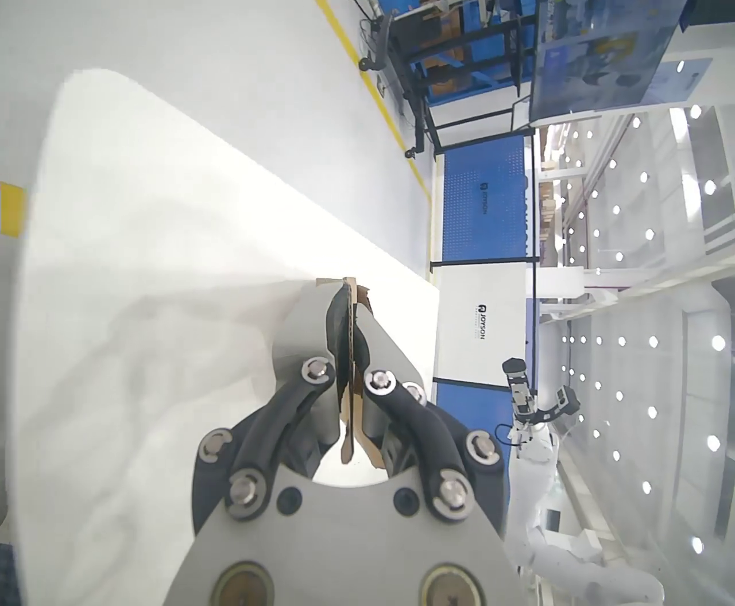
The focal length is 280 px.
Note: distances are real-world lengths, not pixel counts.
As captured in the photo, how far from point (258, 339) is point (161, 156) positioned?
15.0cm

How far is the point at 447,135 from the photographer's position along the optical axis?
132.24 inches

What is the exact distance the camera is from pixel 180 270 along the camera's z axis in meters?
0.18

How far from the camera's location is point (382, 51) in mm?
1651

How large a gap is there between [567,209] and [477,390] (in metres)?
3.87

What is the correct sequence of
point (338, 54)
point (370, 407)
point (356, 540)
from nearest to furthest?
point (356, 540) < point (370, 407) < point (338, 54)

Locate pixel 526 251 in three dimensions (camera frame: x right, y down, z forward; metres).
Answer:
(1.956, -0.630, 3.000)

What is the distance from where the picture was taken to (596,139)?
11.970ft

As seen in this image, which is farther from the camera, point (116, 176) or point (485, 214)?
point (485, 214)

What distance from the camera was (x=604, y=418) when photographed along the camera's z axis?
5229 millimetres

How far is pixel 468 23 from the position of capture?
175.1 cm

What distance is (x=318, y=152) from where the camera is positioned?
52.75 inches

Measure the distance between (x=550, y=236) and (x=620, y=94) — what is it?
314.7cm

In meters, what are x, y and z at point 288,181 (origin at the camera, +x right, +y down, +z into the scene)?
(-0.264, -0.535, 1.147)

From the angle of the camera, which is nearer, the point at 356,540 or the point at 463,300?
the point at 356,540

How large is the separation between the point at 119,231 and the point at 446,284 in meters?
3.54

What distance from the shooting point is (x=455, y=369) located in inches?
128.49

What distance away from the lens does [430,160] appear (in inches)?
135.76

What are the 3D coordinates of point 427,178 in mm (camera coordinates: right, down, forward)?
(927, -1578, 3297)

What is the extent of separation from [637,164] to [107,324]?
5.55m

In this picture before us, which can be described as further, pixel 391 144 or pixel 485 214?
pixel 485 214

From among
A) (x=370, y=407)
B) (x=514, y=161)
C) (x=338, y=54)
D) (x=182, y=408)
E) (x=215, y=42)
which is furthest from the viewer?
(x=514, y=161)

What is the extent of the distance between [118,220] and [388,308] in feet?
1.47
